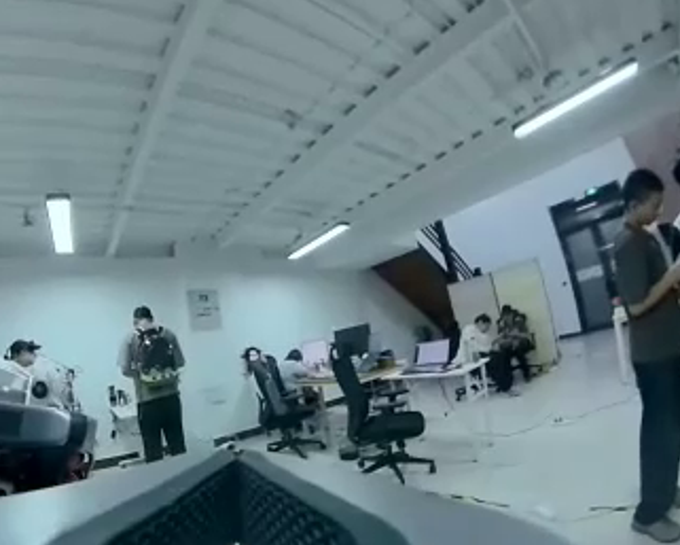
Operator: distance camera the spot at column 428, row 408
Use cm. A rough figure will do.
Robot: Depth: 440 cm.
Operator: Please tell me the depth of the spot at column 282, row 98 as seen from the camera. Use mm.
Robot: Approximately 2319 mm.
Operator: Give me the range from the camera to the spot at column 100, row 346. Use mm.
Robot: I'd estimate 3134 mm.
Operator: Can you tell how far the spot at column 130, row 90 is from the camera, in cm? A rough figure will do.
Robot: 170 cm from the camera.
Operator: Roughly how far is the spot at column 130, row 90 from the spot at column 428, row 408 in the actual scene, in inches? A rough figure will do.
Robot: ~191 in
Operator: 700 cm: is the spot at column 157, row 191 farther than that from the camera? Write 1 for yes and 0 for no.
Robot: 0
